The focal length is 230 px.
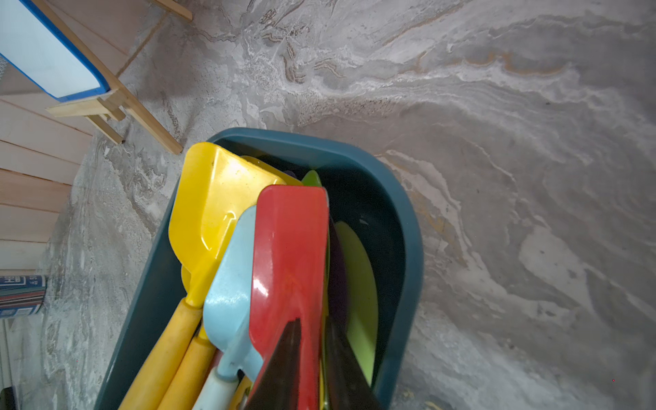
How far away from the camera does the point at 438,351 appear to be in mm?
126

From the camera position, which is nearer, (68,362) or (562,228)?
(562,228)

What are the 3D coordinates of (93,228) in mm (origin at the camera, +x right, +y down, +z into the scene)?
(-356, 40, 370)

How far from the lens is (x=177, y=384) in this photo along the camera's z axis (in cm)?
14.2

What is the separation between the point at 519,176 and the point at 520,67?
0.063m

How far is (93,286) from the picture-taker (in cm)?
32.9

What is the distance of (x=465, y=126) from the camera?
0.469 feet

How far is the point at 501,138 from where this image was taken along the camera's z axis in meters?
0.133

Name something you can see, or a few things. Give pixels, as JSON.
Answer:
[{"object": "red shovel", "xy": [291, 249]}]

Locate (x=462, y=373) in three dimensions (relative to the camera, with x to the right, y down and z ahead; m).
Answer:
(0.077, 0.083, 0.119)

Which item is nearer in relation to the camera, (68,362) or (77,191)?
(68,362)

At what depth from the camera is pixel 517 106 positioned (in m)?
0.132

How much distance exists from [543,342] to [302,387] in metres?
0.115

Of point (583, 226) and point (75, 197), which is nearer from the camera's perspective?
point (583, 226)

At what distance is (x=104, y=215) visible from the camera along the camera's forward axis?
0.361 meters

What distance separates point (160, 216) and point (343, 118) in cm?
24.9

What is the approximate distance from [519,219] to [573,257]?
0.025m

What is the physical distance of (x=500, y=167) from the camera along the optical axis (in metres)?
0.130
